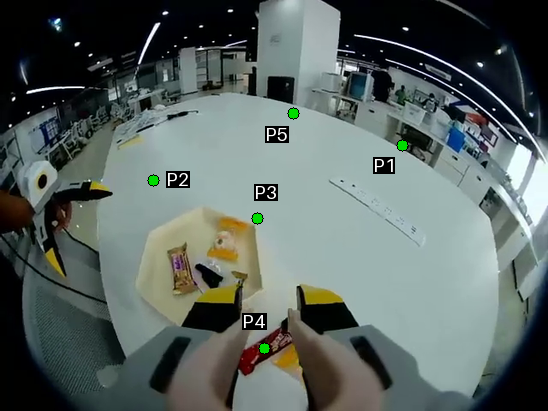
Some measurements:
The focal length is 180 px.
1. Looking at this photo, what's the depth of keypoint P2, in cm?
42.9
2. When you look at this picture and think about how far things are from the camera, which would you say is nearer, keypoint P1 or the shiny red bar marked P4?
shiny red bar marked P4
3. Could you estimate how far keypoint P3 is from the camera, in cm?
34.7
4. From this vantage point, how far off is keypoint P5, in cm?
92.3
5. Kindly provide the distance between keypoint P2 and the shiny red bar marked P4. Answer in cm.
48.5
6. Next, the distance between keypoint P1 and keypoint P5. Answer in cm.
272.4
